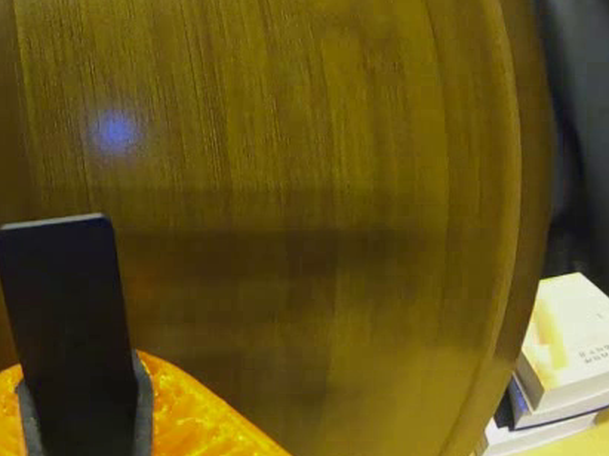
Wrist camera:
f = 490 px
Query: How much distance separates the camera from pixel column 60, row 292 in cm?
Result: 10.9 cm.
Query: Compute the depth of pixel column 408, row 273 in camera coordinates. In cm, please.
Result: 25.1 cm.
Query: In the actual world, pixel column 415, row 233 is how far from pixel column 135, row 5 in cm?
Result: 18.1 cm.
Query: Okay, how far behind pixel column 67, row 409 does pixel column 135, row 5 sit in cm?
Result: 5.4 cm.
